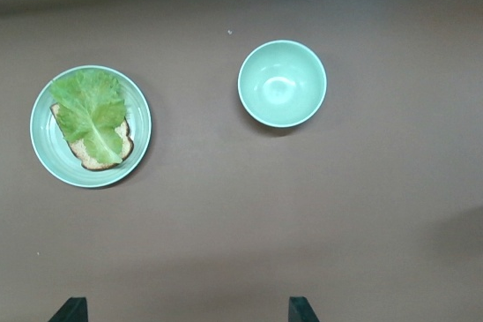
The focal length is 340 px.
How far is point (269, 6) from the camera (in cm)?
57.8
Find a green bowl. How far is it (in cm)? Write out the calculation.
Position in the image: (281, 81)
Endpoints: (251, 52), (313, 114)
Size in the image = √((313 - 251)² + (114 - 52)²) = 88 px
Real size ≈ 13.5 cm
Depth = focal length · real size / size in the image = 340 · 13.5 / 88 = 52.2 cm
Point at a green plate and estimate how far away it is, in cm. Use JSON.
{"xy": [52, 150], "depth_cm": 56.4}
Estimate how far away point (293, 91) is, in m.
0.557
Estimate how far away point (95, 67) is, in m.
0.551
